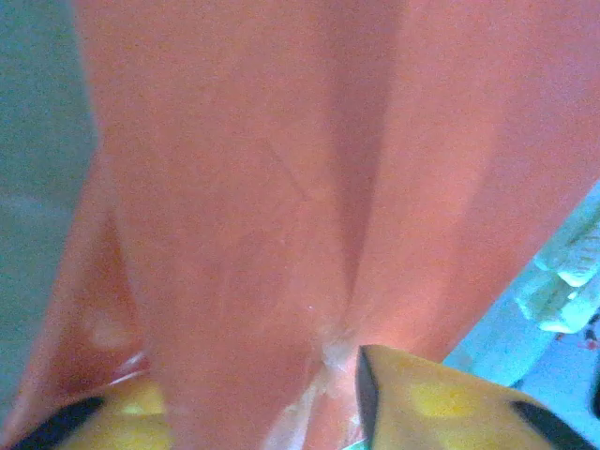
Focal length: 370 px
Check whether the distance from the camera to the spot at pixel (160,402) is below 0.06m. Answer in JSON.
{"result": false}

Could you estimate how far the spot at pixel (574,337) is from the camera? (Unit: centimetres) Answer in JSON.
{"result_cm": 60.3}

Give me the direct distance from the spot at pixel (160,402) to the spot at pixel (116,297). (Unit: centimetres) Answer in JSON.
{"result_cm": 2.4}

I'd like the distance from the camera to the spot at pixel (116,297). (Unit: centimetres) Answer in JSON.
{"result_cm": 6.4}

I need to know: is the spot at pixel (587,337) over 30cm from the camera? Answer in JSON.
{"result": true}

